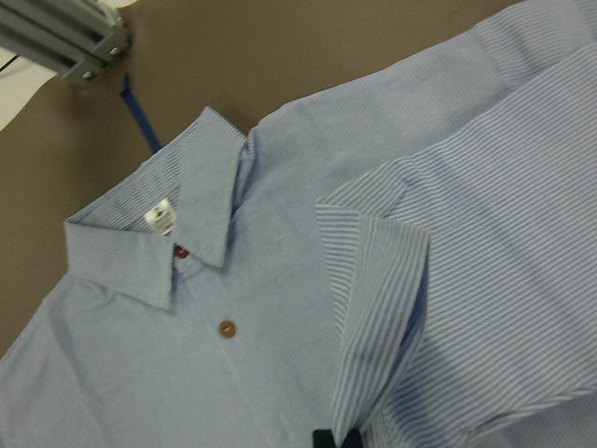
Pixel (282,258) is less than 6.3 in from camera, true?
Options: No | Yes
No
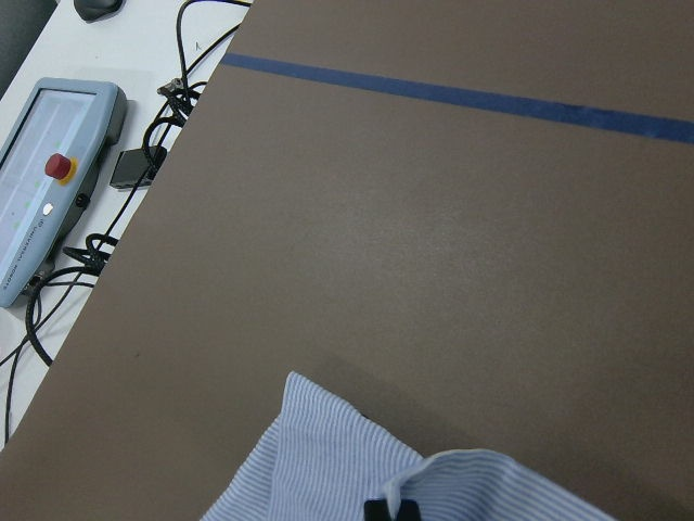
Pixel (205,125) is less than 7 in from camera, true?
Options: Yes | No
No
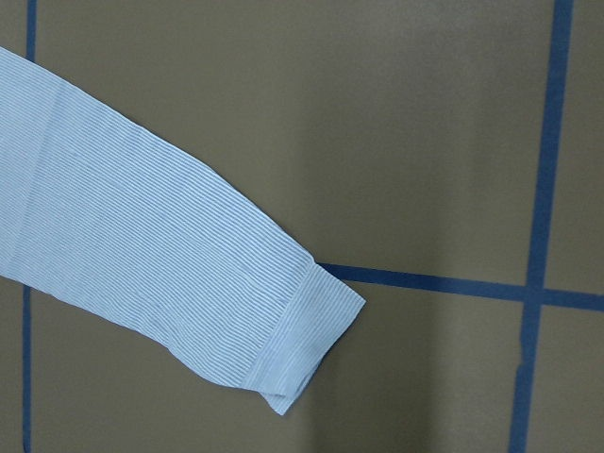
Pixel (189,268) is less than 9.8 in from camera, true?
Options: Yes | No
No
